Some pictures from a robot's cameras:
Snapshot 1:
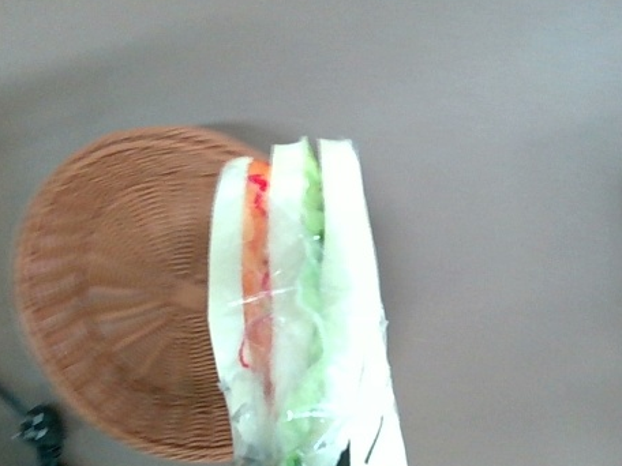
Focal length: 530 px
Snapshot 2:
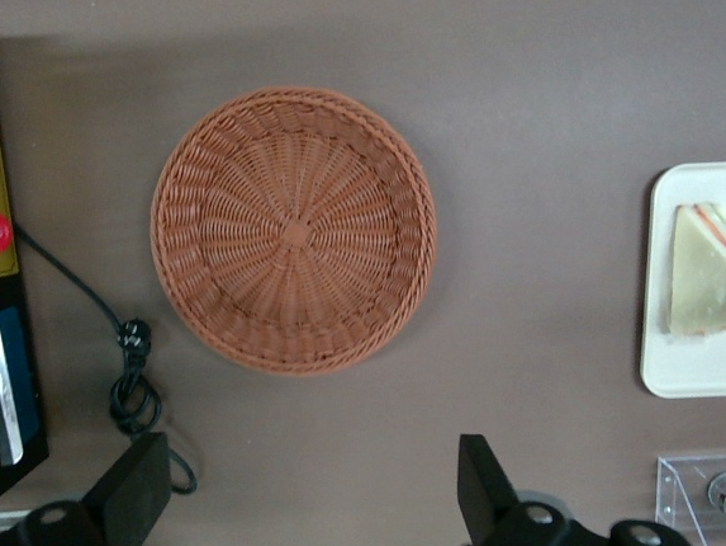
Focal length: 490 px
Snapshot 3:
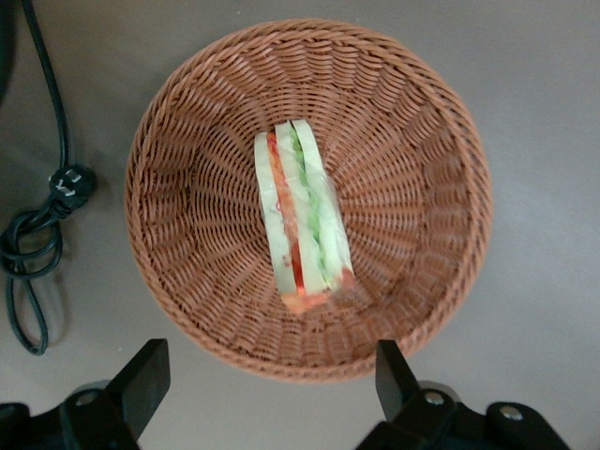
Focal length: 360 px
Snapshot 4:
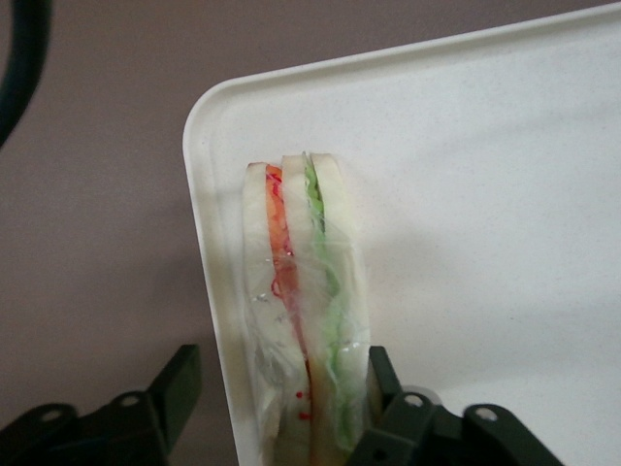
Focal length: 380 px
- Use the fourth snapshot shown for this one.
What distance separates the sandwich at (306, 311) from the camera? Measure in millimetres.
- 148 millimeters
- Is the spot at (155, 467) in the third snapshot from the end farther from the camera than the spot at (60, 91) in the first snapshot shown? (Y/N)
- N
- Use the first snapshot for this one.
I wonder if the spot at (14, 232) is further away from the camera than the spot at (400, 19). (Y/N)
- Y
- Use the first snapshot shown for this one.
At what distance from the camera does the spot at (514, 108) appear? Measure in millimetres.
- 422 millimeters
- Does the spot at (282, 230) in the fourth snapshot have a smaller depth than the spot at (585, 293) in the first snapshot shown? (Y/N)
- Y
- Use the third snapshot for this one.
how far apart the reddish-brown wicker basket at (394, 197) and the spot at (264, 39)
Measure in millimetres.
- 163 millimeters
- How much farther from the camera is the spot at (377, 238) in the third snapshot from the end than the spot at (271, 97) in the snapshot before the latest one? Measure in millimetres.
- 230 millimeters
